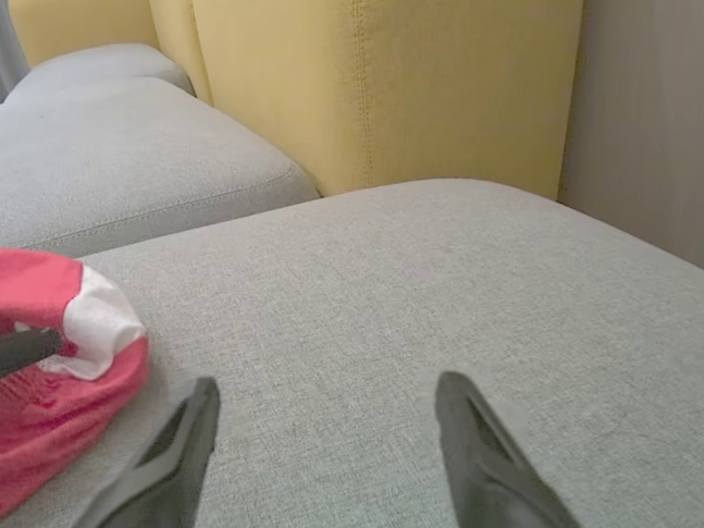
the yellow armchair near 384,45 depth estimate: 613 mm.
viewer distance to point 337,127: 684 mm.
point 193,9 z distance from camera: 1562 mm.
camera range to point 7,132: 974 mm.
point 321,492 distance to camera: 201 mm.
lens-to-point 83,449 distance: 218 mm.
